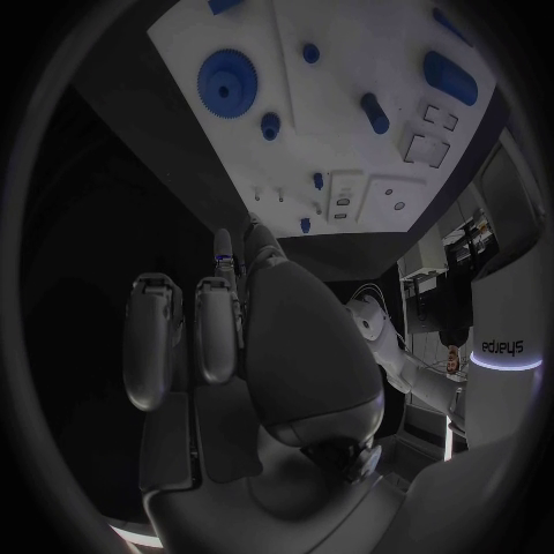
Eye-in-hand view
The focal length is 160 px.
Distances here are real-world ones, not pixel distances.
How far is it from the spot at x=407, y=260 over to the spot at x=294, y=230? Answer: They're about 1.469 metres apart.
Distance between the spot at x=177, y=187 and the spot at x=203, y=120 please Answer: The distance is about 0.134 metres.
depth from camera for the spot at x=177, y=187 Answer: About 0.240 metres.
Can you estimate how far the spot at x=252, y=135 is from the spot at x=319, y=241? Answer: Looks like 0.283 metres.
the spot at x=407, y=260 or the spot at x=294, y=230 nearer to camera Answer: Looks like the spot at x=294, y=230.
